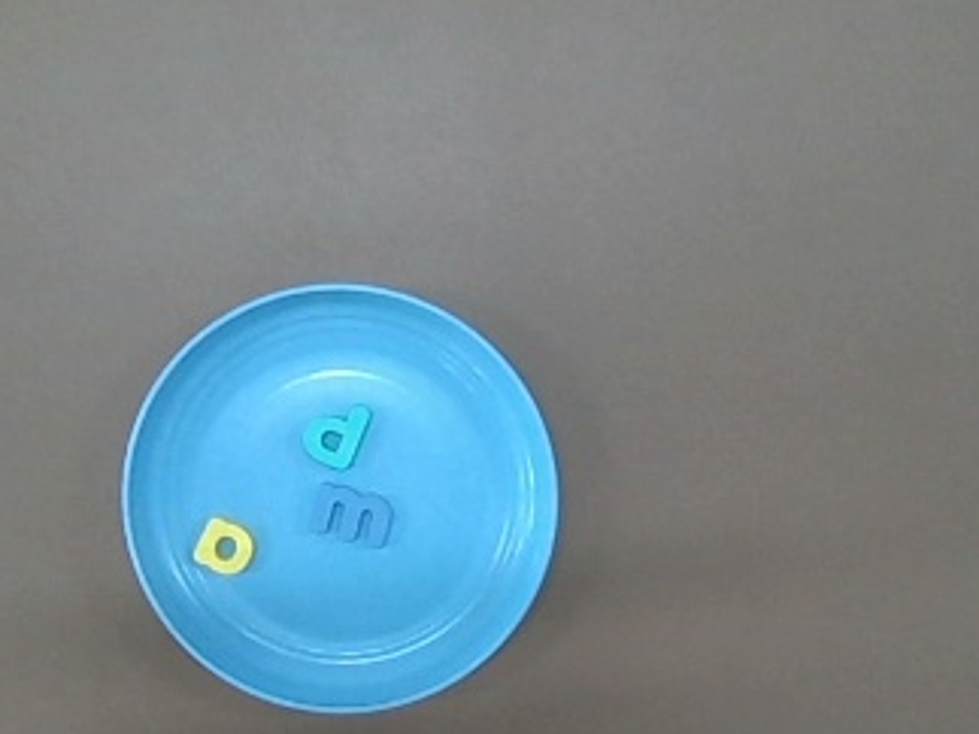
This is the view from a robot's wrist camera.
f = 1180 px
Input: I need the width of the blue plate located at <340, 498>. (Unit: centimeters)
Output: 19.6 centimeters, roughly.
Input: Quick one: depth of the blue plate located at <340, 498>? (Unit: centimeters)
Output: 55.2 centimeters, roughly.
